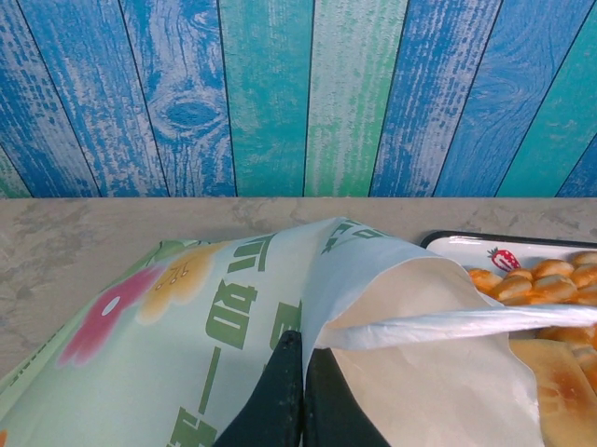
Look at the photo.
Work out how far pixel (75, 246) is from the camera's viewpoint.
43 cm
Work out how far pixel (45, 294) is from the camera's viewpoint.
38 cm
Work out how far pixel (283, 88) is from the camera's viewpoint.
42 cm
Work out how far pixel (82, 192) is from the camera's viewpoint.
50 cm
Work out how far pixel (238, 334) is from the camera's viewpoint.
13 cm
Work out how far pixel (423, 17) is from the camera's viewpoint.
37 cm
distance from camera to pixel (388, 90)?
42 cm
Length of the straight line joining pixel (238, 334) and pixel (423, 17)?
38 cm
